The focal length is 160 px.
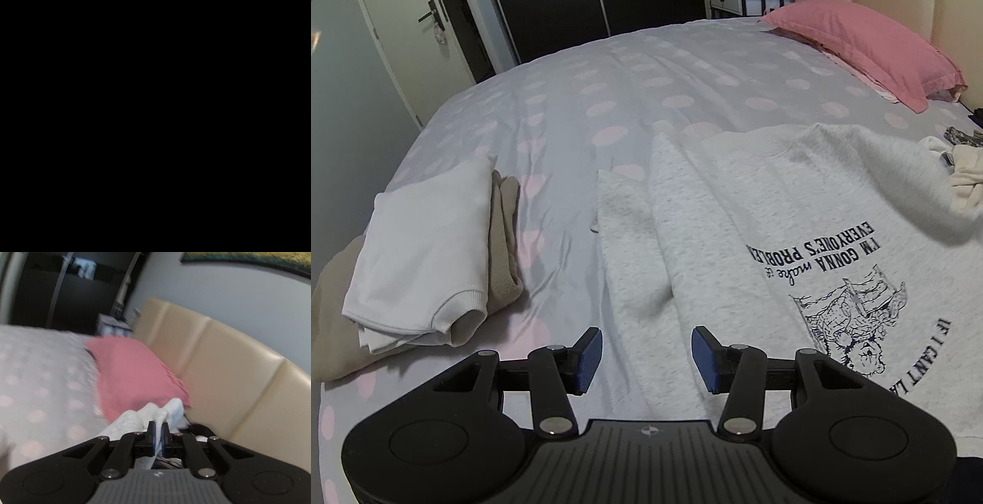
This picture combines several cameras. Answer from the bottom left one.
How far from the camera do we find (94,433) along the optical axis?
57.3 cm

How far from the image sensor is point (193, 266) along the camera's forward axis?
112.4 cm

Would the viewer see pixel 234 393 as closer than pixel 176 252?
Yes

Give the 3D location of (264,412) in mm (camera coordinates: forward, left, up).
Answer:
(517, -414, -126)

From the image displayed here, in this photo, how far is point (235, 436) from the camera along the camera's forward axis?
1.985 ft

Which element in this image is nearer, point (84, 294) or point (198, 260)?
point (198, 260)

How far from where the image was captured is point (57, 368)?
82.4 cm

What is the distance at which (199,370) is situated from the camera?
33.26 inches

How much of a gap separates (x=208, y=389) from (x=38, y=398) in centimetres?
79.8

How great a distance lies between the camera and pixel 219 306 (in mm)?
876

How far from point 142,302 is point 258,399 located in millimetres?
1767

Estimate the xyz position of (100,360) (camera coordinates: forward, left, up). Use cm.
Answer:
(94.8, 32.9, 10.6)

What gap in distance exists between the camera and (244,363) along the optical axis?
62.2 cm

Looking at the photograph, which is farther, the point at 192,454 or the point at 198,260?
the point at 198,260

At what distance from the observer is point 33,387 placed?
1.996 feet

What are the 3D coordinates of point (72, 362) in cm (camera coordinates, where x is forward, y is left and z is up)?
(94.4, 52.6, 10.0)

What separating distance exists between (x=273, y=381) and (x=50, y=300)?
258.3 cm

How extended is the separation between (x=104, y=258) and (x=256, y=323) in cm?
215.9

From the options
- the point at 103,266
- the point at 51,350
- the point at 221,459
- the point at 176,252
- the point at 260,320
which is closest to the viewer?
the point at 221,459

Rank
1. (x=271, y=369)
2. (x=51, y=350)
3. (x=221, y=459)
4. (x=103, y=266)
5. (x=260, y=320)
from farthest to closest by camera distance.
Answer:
(x=103, y=266) > (x=51, y=350) > (x=260, y=320) > (x=271, y=369) > (x=221, y=459)

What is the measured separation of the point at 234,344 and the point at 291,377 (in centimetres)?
31.0

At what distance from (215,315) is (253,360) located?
0.450 m

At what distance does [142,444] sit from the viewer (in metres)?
0.087
